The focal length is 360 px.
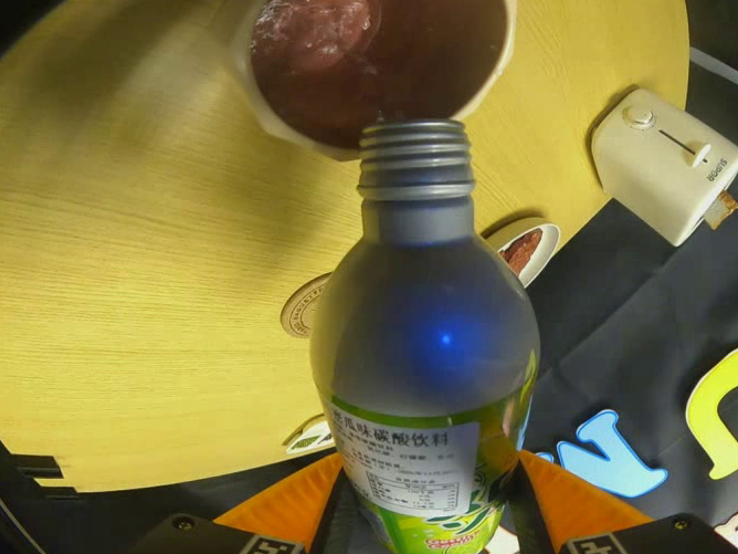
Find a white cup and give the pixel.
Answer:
[379, 37]

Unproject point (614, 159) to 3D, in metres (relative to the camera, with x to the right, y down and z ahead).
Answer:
(0.293, -0.180, 0.354)

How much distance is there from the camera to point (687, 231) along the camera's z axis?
34.2 cm

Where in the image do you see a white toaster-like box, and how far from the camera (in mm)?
(665, 165), 299 mm

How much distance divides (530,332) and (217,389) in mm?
382

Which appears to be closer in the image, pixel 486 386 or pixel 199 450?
pixel 486 386

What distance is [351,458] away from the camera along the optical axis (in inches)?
3.77

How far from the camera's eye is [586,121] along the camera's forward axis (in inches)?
13.64

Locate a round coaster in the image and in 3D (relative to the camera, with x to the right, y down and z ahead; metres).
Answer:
(302, 307), at (-0.066, 0.033, 0.349)

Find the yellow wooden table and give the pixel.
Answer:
[108,263]

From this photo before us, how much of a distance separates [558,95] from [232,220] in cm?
33.5

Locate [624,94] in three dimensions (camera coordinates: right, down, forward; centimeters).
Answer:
(31.4, -29.5, 33.1)

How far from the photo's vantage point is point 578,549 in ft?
0.160

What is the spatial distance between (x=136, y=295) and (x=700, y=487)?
1.060 metres

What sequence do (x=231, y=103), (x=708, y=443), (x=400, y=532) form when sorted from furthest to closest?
1. (x=708, y=443)
2. (x=231, y=103)
3. (x=400, y=532)

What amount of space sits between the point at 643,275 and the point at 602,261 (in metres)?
0.095

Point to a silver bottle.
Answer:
(424, 340)

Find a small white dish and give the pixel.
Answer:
[528,249]

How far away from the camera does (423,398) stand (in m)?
0.074

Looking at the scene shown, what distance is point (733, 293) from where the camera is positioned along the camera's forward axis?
17.70 inches

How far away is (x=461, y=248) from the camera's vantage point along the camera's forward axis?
82 mm

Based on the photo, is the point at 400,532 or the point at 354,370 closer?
the point at 354,370

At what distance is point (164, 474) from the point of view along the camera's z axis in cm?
42.6
